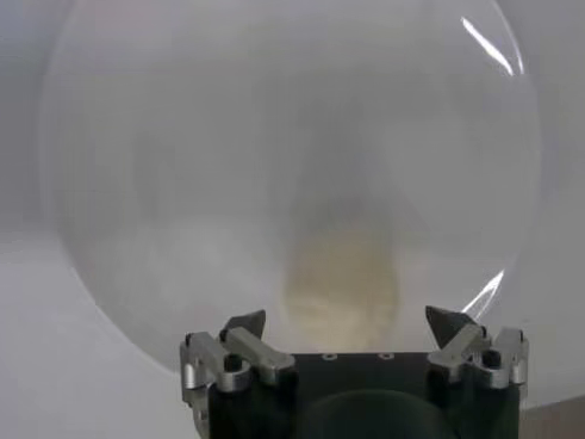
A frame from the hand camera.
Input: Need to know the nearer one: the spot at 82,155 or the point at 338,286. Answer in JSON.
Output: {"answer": "spot at 82,155"}
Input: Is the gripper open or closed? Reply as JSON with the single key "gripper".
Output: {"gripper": "open"}
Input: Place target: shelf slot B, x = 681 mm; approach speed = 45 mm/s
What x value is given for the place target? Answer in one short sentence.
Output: The x value for the place target is 681 mm.
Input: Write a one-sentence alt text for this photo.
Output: A robot gripper hovers over a round white dish holding a blurry pale yellow object.
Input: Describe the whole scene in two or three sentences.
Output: A robot gripper with black and silver jaws reaches in from the bottom of the view over a large, round, pale dish or plate with shiny highlights on its rim. A blurry, pale yellow, rounded object sits near the gripper, between its jaws. The surface around the dish is a plain whitish grey.
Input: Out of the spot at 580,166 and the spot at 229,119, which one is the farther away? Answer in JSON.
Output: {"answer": "spot at 580,166"}
